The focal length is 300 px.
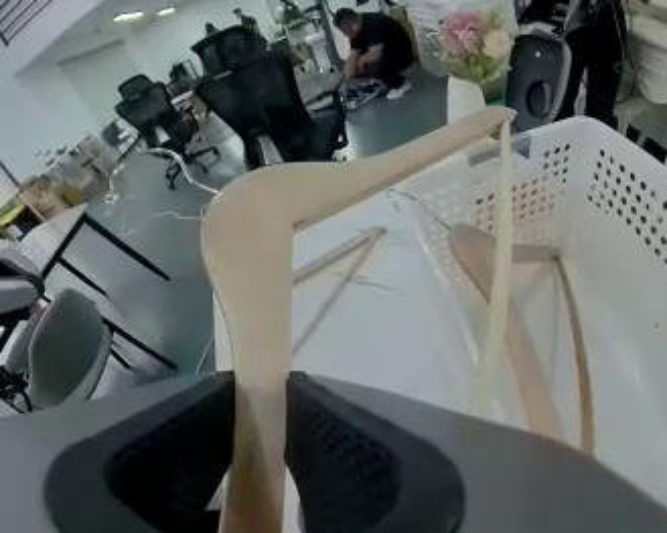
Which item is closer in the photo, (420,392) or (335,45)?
(420,392)

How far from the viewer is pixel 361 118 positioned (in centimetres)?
254.7

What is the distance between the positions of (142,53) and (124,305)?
16.731 feet

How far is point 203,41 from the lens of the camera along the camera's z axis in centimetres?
92.2

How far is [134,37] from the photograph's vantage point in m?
3.78

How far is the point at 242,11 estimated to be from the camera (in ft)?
13.22

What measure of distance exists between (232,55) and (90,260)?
8.133ft

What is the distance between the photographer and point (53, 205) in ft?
10.08

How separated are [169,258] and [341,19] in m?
2.44

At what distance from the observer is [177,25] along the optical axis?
3856 mm

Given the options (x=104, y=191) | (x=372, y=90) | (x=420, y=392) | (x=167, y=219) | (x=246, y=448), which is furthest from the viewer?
(x=104, y=191)

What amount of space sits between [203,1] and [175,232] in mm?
4593

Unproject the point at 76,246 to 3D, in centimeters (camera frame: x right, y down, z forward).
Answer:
(-279.0, -14.9, 261.9)

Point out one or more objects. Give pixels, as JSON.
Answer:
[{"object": "wooden clothes hanger", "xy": [264, 244]}]

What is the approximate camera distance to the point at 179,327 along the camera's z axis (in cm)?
156.7

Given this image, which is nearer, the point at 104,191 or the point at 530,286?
the point at 530,286

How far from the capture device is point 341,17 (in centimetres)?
213.5

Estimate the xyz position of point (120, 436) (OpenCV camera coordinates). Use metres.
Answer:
(-0.047, 0.042, 0.057)
